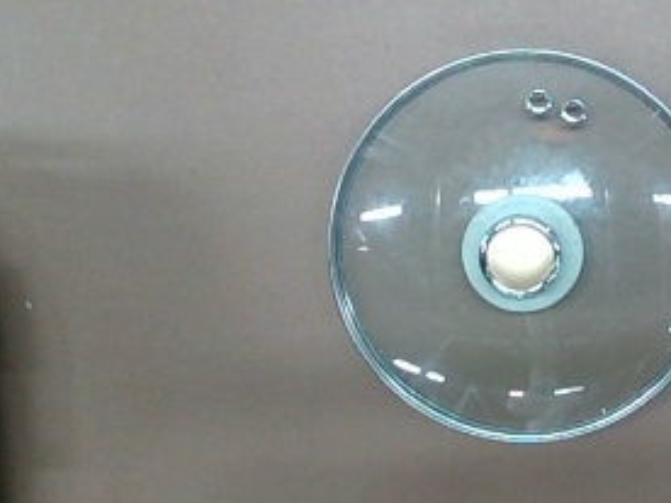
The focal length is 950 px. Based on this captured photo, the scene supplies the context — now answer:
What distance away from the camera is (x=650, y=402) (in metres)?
0.56

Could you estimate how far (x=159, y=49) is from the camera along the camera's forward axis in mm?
601

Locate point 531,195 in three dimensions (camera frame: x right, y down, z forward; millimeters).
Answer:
(115, -33, 544)

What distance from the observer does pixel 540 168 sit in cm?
55.4

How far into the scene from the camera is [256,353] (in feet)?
1.99

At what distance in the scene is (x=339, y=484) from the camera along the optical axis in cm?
60.4

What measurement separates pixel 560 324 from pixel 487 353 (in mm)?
48

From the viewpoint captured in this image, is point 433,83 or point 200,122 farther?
point 200,122

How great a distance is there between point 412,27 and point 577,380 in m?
0.24

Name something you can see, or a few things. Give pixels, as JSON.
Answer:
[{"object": "glass lid", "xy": [526, 244]}]

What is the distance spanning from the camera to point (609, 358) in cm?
55.6

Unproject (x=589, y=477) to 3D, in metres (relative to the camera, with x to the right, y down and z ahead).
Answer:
(0.158, 0.141, 0.567)

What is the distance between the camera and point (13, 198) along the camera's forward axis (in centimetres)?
63.1

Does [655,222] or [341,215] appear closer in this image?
[655,222]

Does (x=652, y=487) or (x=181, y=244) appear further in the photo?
(x=181, y=244)

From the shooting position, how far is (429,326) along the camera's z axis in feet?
1.90

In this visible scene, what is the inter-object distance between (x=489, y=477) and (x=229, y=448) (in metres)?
0.17

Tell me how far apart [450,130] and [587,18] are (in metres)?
0.10
